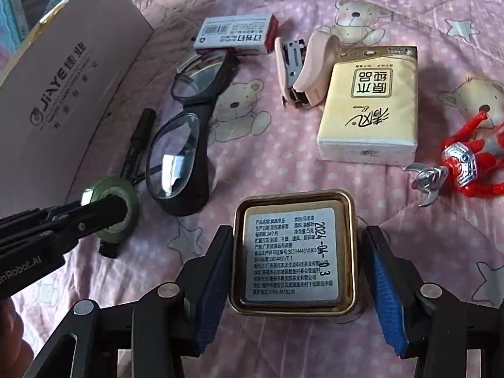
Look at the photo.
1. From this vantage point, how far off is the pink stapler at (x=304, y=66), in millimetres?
Depth: 193 mm.
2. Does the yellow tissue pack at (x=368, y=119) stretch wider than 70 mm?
No.
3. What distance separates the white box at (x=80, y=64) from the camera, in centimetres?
Looks like 25 cm.
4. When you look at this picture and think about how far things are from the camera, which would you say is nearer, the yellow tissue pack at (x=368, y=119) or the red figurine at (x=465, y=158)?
That's the red figurine.
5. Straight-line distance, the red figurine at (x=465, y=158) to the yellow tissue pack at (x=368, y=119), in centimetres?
Estimated: 5 cm.
